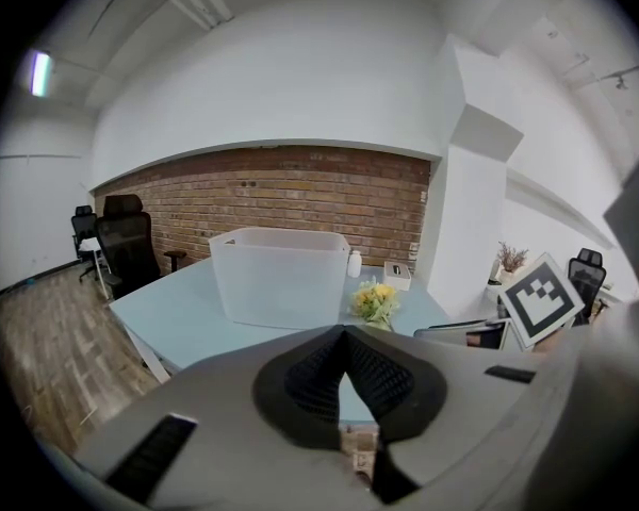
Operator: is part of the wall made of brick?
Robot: yes, there's a stretch of brown brick along the wall.
Operator: Say the depth of the flowers @ (374,301). Report lengths in m.
Robot: roughly 0.425 metres
Operator: Taking 0.7 metres as the threshold, is pixel (200,347) beyond it from the camera?
Robot: no
Operator: Pixel (258,170): less than 0.5 metres from camera?
Robot: no
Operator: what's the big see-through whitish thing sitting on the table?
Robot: a plastic bin
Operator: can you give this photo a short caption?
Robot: robot gripper facing a table in an office
